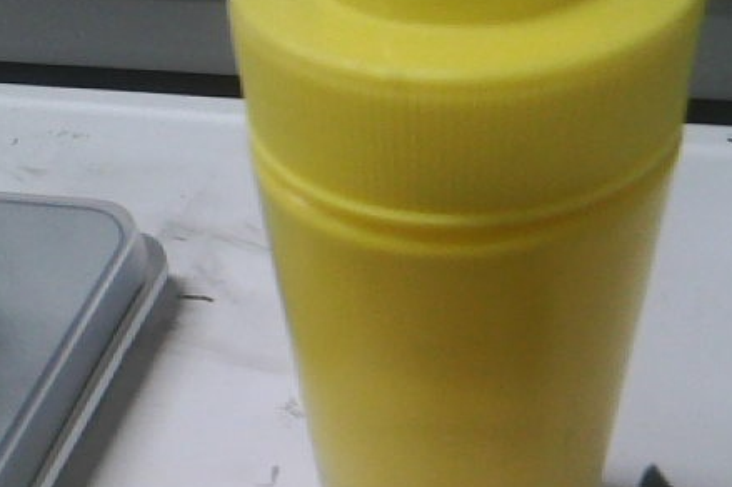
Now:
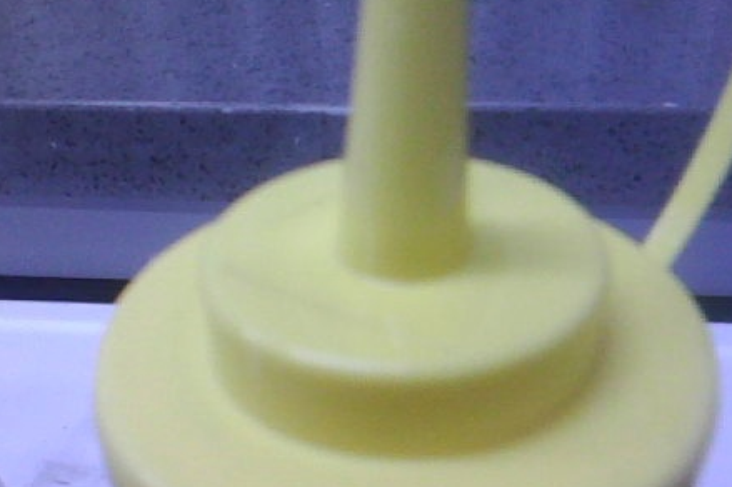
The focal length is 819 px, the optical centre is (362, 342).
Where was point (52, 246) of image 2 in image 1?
[175, 37]
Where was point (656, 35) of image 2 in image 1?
out of view
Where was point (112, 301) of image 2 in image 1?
[227, 94]
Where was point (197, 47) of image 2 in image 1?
out of view
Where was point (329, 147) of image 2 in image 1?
out of view
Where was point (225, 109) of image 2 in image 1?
out of view
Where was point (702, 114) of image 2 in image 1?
out of view
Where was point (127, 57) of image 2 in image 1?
out of view
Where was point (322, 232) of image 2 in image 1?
out of view
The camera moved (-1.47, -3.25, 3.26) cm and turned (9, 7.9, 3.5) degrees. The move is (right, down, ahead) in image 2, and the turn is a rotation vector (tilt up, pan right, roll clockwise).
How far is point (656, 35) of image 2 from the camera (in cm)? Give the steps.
Same point in image 1: out of view, so can't triangulate
Depth by eye ≈ 34.4 cm
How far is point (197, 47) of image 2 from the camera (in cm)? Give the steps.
Same point in image 1: out of view, so can't triangulate
Depth by eye ≈ 34.9 cm
